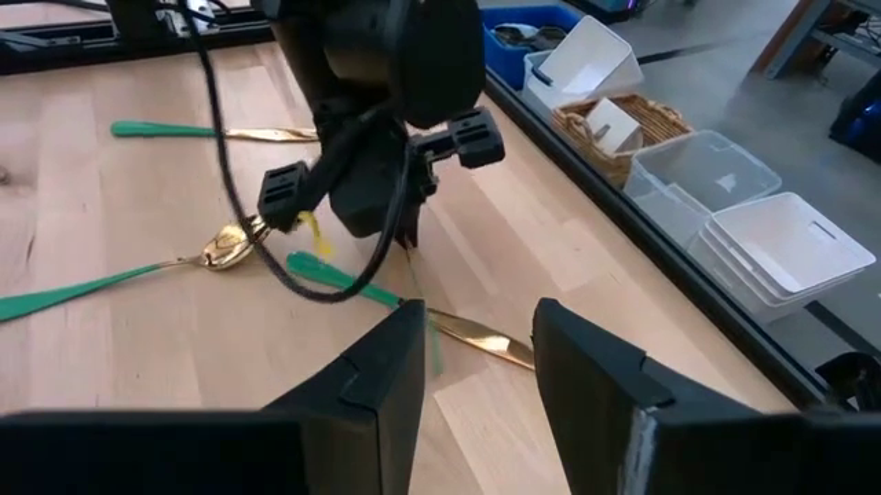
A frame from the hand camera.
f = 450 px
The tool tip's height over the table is 20.7 cm.
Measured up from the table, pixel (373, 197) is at 12.2 cm.
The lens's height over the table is 30.1 cm.
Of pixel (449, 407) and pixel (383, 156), pixel (449, 407) is lower.
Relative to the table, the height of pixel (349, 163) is 12.5 cm.
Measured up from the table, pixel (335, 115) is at 14.1 cm.
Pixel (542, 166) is 0.0 cm above the table.
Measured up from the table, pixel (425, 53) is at 20.7 cm.
